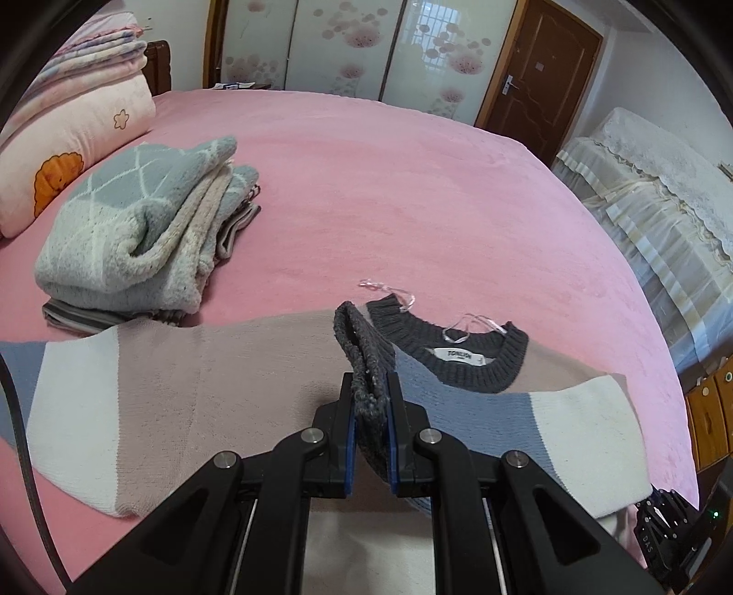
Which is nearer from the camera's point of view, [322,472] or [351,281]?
[322,472]

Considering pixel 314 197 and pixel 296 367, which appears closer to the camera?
pixel 296 367

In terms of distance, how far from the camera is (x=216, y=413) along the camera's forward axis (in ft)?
0.557

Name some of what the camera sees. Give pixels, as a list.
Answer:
- brown door (541, 69)

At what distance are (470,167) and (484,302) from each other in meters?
0.491

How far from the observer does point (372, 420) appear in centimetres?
10.0

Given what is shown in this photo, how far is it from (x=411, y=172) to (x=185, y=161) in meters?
0.427

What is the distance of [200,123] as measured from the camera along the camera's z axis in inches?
24.66

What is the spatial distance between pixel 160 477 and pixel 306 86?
2.200 meters

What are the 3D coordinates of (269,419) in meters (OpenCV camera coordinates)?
(-0.066, 0.075, 0.178)

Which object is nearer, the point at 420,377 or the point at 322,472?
the point at 322,472

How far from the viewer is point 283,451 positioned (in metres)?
0.068

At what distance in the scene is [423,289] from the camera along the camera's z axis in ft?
0.977

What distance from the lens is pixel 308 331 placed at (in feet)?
0.745

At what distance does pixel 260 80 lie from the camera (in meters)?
1.444

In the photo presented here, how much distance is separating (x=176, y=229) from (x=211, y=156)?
8.6 cm

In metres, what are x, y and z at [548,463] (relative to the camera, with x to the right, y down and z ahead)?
(0.162, 0.136, 0.182)

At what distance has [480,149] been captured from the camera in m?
0.803
